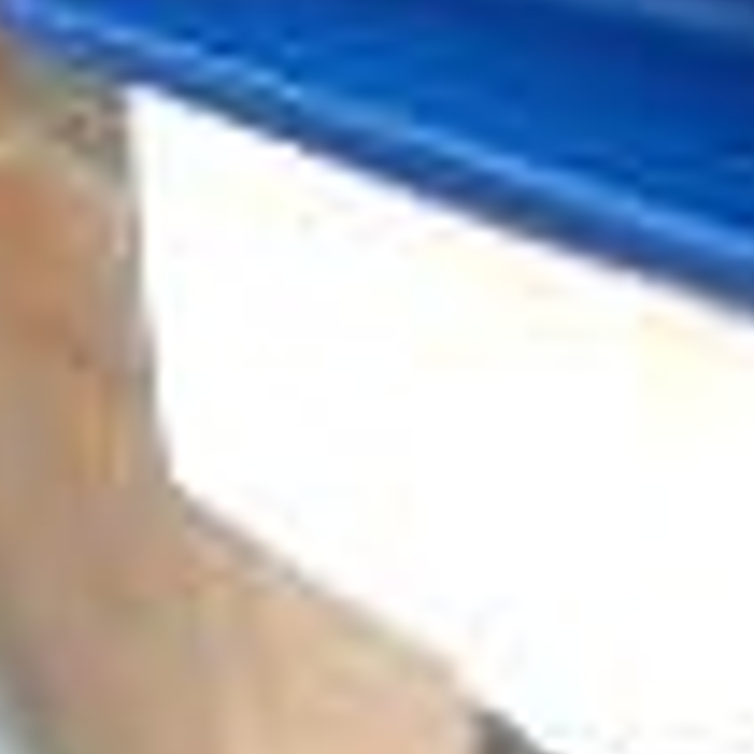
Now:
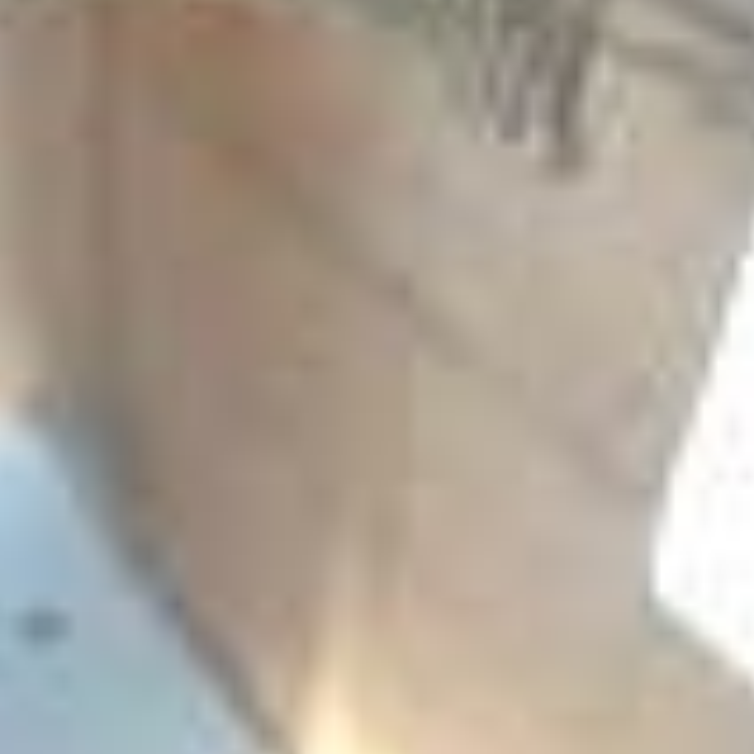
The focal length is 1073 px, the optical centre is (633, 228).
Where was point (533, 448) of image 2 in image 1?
hidden
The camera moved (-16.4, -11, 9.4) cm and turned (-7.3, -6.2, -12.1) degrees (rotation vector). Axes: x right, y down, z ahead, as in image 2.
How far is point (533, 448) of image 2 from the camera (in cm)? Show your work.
Match in image 1: hidden, so can't triangulate
Depth by eye ≈ 170.3 cm
